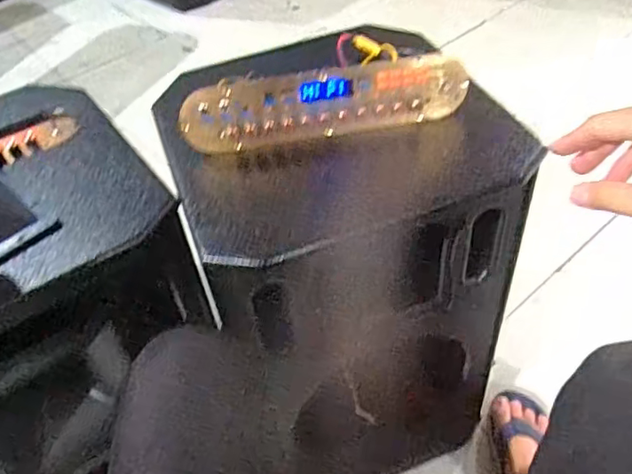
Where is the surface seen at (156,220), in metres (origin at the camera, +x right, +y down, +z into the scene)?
(-0.154, -0.016, 0.564)

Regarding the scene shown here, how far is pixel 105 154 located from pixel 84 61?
1.509 metres

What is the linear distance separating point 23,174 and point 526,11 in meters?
1.786

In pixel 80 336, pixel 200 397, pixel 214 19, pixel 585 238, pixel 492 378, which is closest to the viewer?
pixel 200 397

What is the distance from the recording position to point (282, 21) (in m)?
2.118

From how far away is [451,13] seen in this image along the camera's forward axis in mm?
1978

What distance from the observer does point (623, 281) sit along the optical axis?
45.48 inches

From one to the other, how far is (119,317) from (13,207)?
14.8 centimetres

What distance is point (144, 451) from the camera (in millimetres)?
486

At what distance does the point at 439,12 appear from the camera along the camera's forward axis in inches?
78.05

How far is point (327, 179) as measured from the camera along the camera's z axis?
61.9 centimetres

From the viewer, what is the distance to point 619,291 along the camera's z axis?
1146 mm

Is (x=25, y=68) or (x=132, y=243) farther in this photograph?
(x=25, y=68)

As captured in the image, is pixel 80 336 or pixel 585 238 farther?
pixel 585 238

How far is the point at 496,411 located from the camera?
965 millimetres

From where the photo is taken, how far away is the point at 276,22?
2.130 metres

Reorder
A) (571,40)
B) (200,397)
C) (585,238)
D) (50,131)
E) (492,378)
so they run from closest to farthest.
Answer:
(200,397) < (50,131) < (492,378) < (585,238) < (571,40)

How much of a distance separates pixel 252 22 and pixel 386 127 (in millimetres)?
1703

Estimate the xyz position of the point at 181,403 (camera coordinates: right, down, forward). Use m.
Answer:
(-0.117, 0.145, 0.508)

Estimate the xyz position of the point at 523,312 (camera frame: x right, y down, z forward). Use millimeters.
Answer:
(395, 145, 1113)

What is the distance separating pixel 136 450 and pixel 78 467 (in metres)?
0.231

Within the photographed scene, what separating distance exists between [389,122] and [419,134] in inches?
1.37

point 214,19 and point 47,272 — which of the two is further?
point 214,19
